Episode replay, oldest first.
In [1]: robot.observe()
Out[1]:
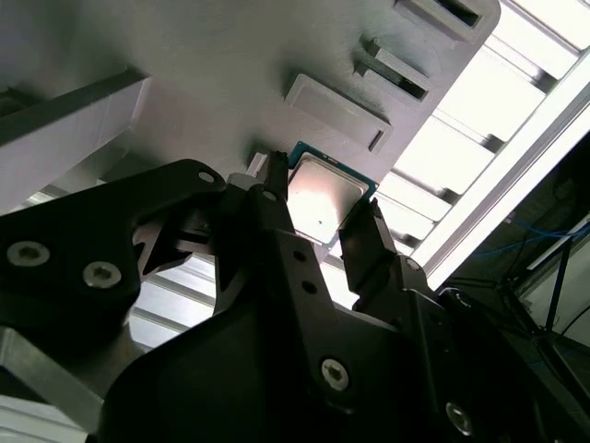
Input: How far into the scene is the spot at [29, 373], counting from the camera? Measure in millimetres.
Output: 61 mm
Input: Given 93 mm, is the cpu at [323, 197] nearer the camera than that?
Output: no
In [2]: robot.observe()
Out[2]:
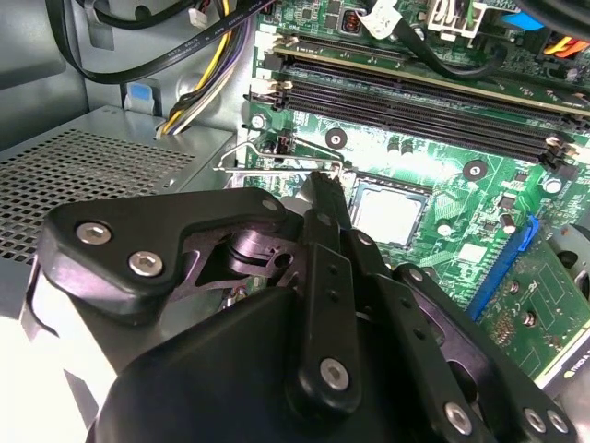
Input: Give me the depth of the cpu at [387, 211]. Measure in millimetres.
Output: 209 mm
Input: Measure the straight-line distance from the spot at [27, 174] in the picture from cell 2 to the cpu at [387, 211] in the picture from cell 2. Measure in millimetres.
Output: 176 mm
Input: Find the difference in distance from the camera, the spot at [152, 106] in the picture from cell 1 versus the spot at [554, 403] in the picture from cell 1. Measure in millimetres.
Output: 118 mm
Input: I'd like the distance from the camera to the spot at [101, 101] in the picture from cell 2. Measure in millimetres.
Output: 225 mm
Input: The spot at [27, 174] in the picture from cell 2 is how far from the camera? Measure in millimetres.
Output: 151 mm
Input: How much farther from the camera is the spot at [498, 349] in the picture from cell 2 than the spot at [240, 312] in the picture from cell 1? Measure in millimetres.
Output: 22 mm
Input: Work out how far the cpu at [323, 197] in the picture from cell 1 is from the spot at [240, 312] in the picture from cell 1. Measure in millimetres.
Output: 83 mm
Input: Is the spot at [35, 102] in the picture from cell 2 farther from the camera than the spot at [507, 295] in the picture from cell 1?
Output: no
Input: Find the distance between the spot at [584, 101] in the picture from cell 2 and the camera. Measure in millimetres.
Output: 146 mm
